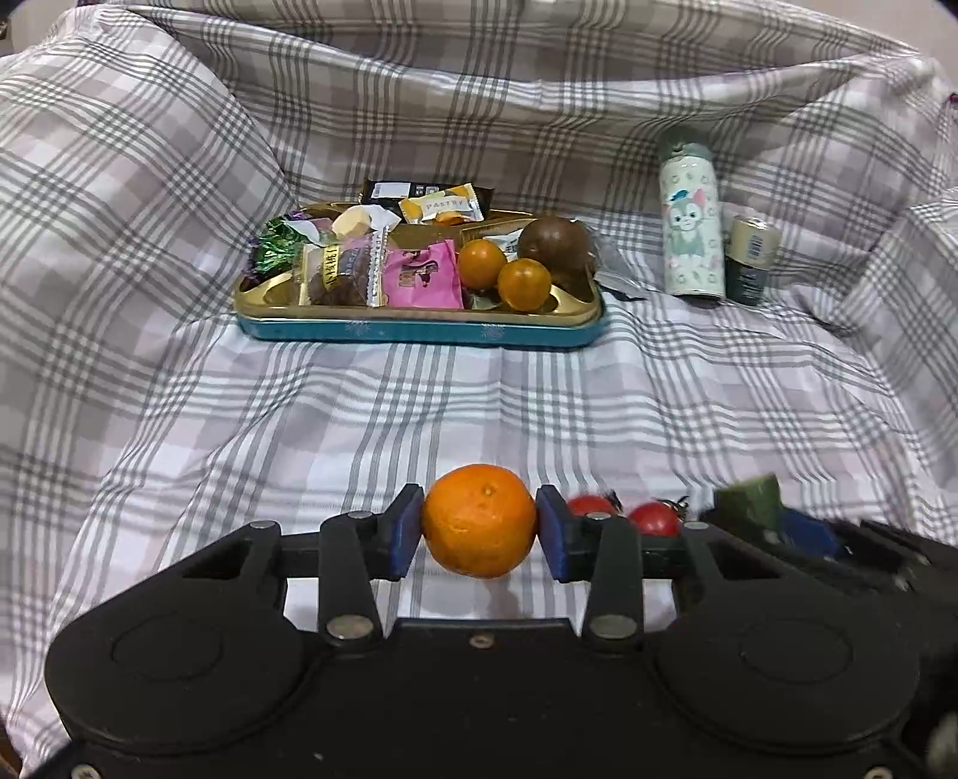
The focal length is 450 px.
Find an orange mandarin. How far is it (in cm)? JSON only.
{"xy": [479, 520], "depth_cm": 12.7}
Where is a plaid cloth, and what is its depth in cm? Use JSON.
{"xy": [689, 390], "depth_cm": 31.1}
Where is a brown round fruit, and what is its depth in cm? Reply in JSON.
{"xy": [554, 243], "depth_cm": 33.7}
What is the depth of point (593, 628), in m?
0.06
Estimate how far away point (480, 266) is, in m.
0.31
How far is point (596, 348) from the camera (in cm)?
33.4
